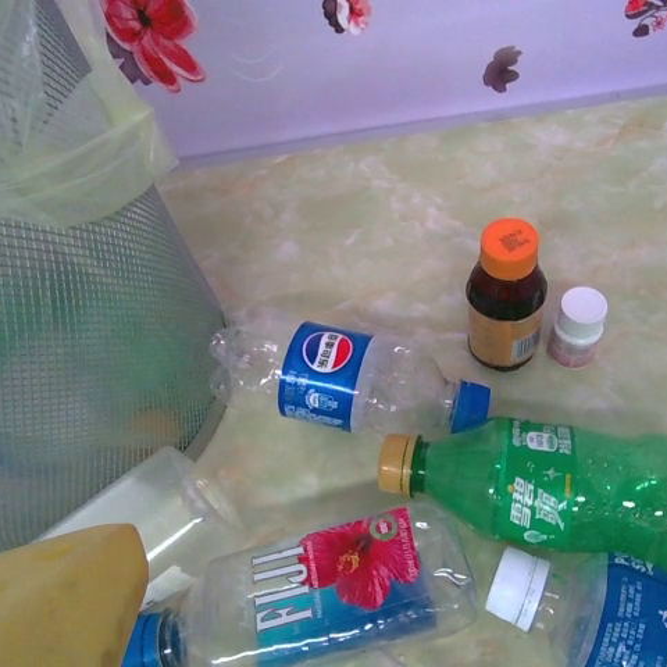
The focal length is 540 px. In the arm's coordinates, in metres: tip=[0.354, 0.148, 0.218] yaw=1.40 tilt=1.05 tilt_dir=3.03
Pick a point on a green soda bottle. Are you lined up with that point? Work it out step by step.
Green soda bottle: at (557, 487)
Going straight down, the gripper lands at: (462, 649)
Offset right in the image ≈ 0.049 m
Offset up in the image ≈ 0.056 m
Image right, in the arm's axes = (cos(yaw), sin(yaw)) = (cos(1.40), sin(1.40)) = (0.170, 0.985)
Image up, in the arm's axes = (-sin(yaw), cos(yaw)) = (-0.985, 0.170)
Move = offset right × image right + offset up × image up = 0.049 × (0.170, 0.985) + 0.056 × (-0.985, 0.170) = (-0.047, 0.058) m
New position = tip + move = (0.354, 0.148) + (-0.047, 0.058) = (0.307, 0.206) m
Distance to move = √((-0.047)² + 0.058²) = 0.075 m
Lined up (within 0.02 m)? 0.075 ≥ 0.02, so no
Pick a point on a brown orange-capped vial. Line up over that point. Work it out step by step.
Brown orange-capped vial: at (507, 284)
Going straight down, the gripper lands at: (462, 649)
Offset right in the image ≈ 0.038 m
Offset up in the image ≈ 0.154 m
Image right, in the arm's axes = (cos(yaw), sin(yaw)) = (cos(1.40), sin(1.40)) = (0.170, 0.985)
Image up, in the arm's axes = (-sin(yaw), cos(yaw)) = (-0.985, 0.170)
Move = offset right × image right + offset up × image up = 0.038 × (0.170, 0.985) + 0.154 × (-0.985, 0.170) = (-0.145, 0.064) m
New position = tip + move = (0.354, 0.148) + (-0.145, 0.064) = (0.209, 0.212) m
Distance to move = √((-0.145)² + 0.064²) = 0.158 m
Already lined up (within 0.02 m)? 0.158 ≥ 0.02, so no
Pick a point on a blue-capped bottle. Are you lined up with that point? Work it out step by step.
Blue-capped bottle: at (350, 381)
Going straight down, the gripper lands at: (462, 649)
Offset right in the image ≈ -0.046 m
Offset up in the image ≈ 0.120 m
Image right, in the arm's axes = (cos(yaw), sin(yaw)) = (cos(1.40), sin(1.40)) = (0.170, 0.985)
Image up, in the arm's axes = (-sin(yaw), cos(yaw)) = (-0.985, 0.170)
Move = offset right × image right + offset up × image up = -0.046 × (0.170, 0.985) + 0.120 × (-0.985, 0.170) = (-0.126, -0.025) m
New position = tip + move = (0.354, 0.148) + (-0.126, -0.025) = (0.228, 0.123) m
Distance to move = √((-0.126)² + (-0.025)²) = 0.128 m
Lined up (within 0.02 m)? 0.128 ≥ 0.02, so no
